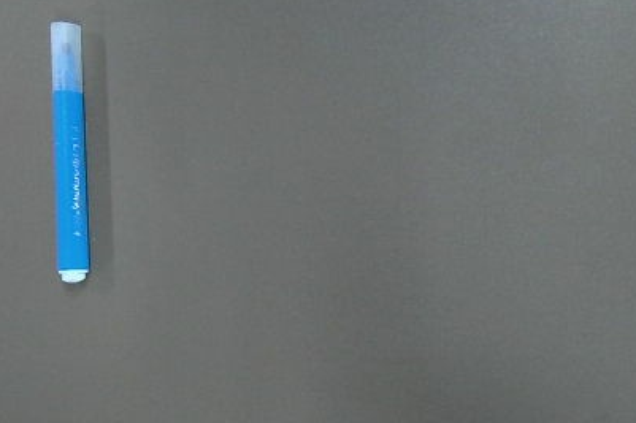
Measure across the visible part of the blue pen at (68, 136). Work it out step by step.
True size: about 13.4 cm
Edge pixels: (65, 22), (74, 282)
Apparent size = sqrt((74 - 65)^2 + (282 - 22)^2) = 260 px
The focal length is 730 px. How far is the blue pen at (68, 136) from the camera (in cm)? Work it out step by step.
Distance = focal length * true size / apparent size = 730 * 13.4 / 260 = 37.6 cm
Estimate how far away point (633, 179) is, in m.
0.34
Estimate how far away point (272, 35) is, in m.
0.37
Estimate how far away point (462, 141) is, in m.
0.35
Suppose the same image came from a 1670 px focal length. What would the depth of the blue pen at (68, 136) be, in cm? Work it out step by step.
Distance = focal length * true size / apparent size = 1670 * 13.4 / 260 = 86.1 cm
